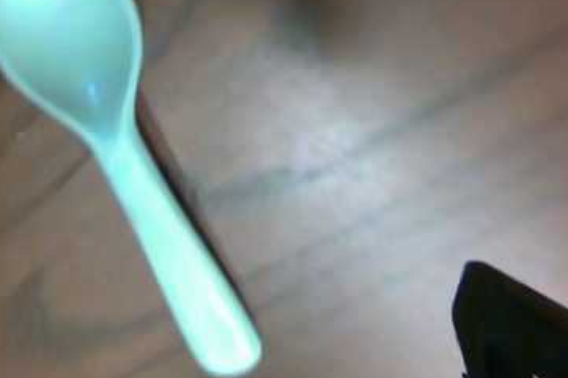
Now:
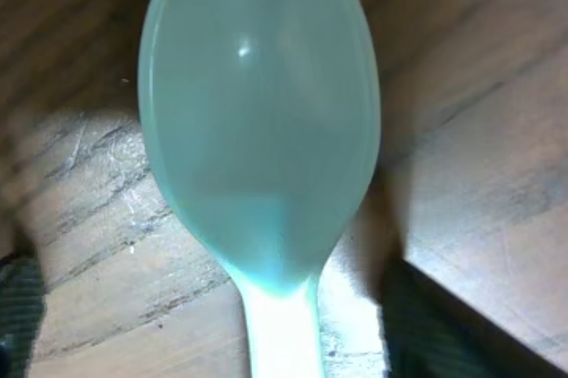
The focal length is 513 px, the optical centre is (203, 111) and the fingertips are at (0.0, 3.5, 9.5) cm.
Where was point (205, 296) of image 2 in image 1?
[86, 164]
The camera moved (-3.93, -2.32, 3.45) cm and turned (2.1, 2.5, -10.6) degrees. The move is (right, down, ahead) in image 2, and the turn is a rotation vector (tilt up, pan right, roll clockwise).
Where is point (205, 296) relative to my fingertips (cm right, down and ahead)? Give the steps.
Match in image 1: (86, 164)
Lens distortion: small
Without the rotation = (86, 164) rotated by (-2.1, -2.5, 10.6) degrees = (52, 159)
Parallax in x = 52 - 205 = -153 px
Pixels from centre = 52 - 203 = -151 px
Depth = (focal length × move right - pixels from centre × move ahead) / parallax = (513 × (-3.93) - (-151) × 3.45) / (-153) = (-2016.09 - (-520.95)) / (-153) = -1495.14 / (-153) = 9.8 cm
Right of the camera = (x - centre x) × depth / focal length = (205 - 203) × 9.8 / 513 = 0.0 cm
Down from the camera = (y - centre y) × depth / focal length = (296 - 111) × 9.8 / 513 = 3.5 cm
From the fingertips = (right, down, depth) - fingertips = (0.0, 3.5, 9.8) - (0.0, 3.5, 9.5) = (0.0, 0.0, 0.3) cm
If I closed now, would that point be between the fingertips? yes
